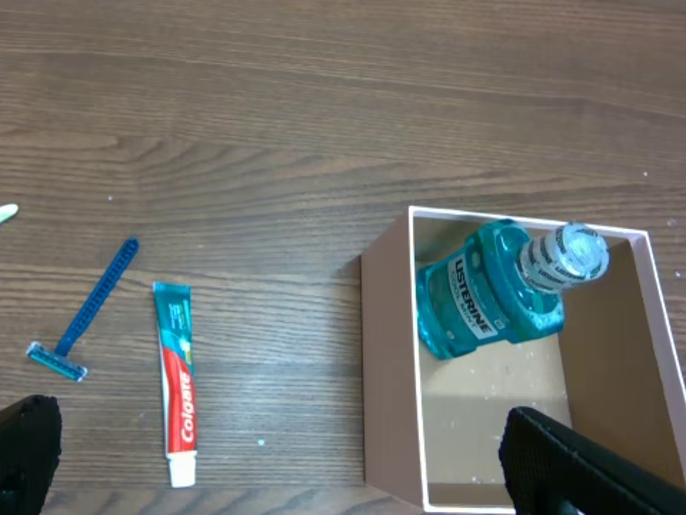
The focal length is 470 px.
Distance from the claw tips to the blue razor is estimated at 29.2 centimetres.
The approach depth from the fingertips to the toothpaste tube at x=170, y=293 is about 23.7 centimetres.
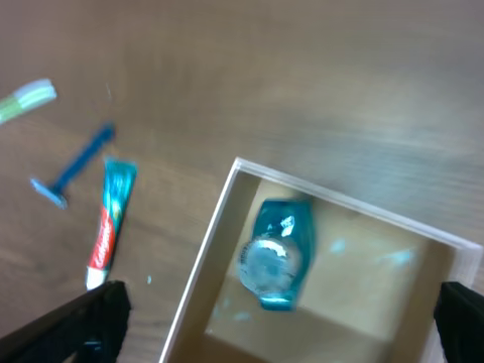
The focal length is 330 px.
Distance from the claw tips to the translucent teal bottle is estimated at 8.0 centimetres.
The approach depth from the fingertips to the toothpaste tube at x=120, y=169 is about 27.0 centimetres.
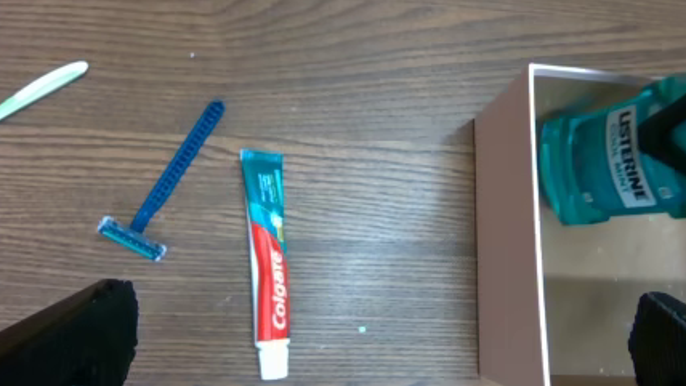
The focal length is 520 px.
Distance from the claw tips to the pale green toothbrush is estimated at 35.4 centimetres.
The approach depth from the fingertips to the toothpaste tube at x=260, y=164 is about 23.5 centimetres.
